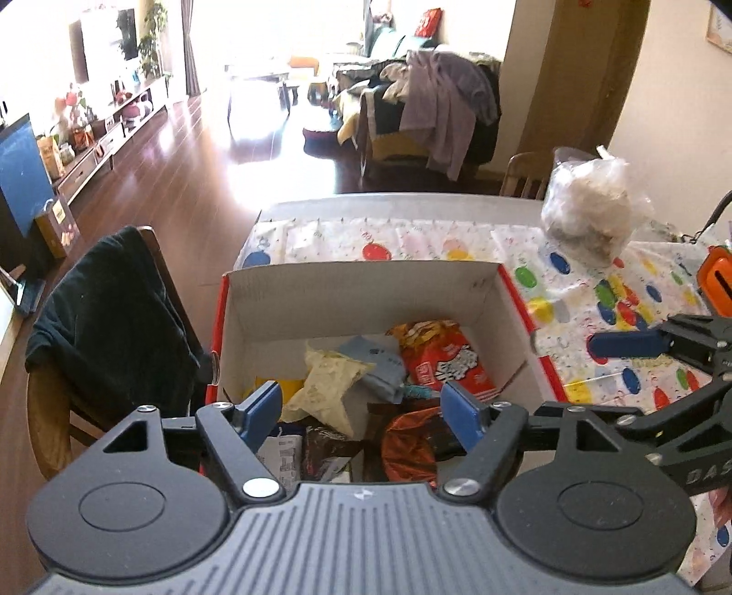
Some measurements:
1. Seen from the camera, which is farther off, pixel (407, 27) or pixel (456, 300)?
pixel (407, 27)
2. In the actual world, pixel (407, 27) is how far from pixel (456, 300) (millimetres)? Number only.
4009
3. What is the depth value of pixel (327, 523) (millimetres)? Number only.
48
